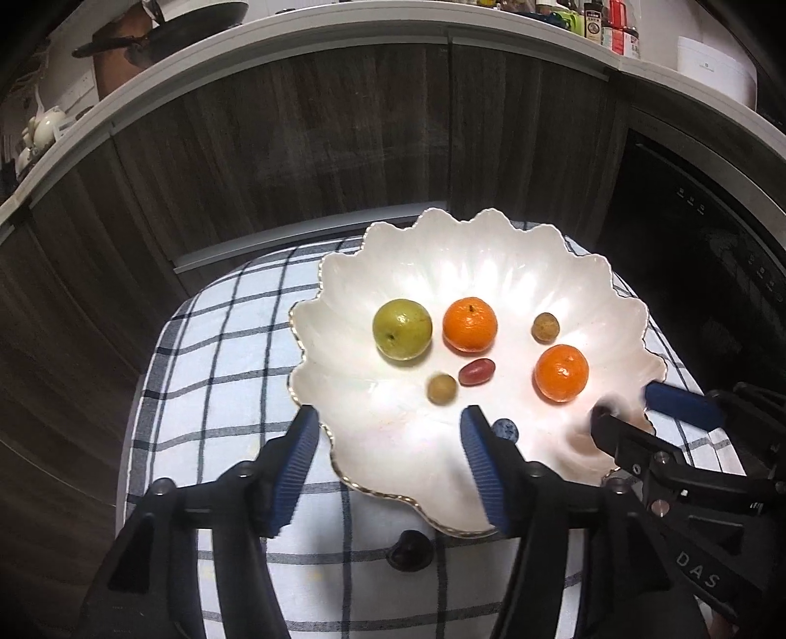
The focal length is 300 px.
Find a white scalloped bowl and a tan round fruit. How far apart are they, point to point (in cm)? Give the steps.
White scalloped bowl: at (394, 445), depth ≈ 20.1 cm
Tan round fruit: at (440, 389), depth ≈ 21.7 cm
Gap in the image plane ≈ 5.0 cm
Depth gap = 21.7 - 20.1 = 1.6 cm
Straight-line distance = √(gap in the image plane² + depth gap²) = √(5.0² + 1.6²) = 5.2 cm
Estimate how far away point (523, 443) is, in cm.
19.8
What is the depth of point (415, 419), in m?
0.220
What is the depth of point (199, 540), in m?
0.158
